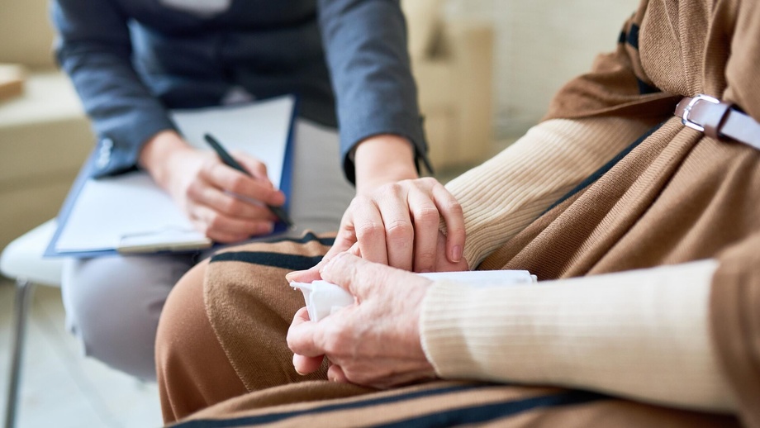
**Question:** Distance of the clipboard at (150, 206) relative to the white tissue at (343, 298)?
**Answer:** about 37.9cm

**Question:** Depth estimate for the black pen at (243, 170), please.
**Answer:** about 89.6cm

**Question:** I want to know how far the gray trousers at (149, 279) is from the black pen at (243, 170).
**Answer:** about 14.3cm

